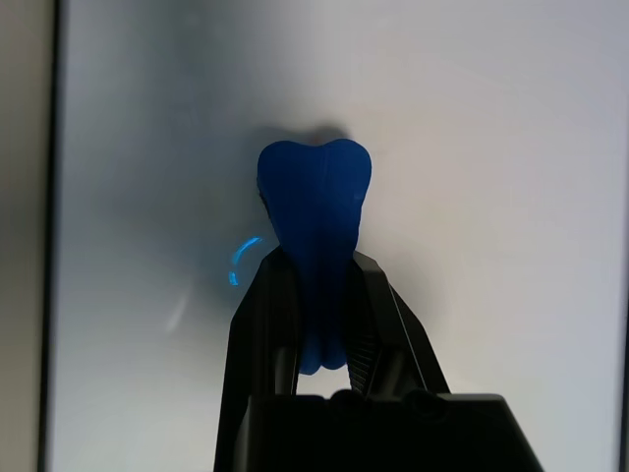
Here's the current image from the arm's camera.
Of the two, point x=284, y=361 and point x=421, y=420, which one is farther back?
Answer: Point x=284, y=361 is deeper.
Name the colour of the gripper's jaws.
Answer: black
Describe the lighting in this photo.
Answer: dim, with a bright backdrop
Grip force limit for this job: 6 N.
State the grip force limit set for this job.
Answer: 6 N
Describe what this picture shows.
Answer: A black gripper holds a dark blue, bone-shaped object over a pale, smooth surface with a small bright blue curved mark on it.
I want to know how far point x=535, y=163 is from the camera.
Answer: Looks like 170 millimeters.
whether point x=162, y=338 is farther from the viewer than the spot near x=314, y=211
Return a boolean.
Answer: True
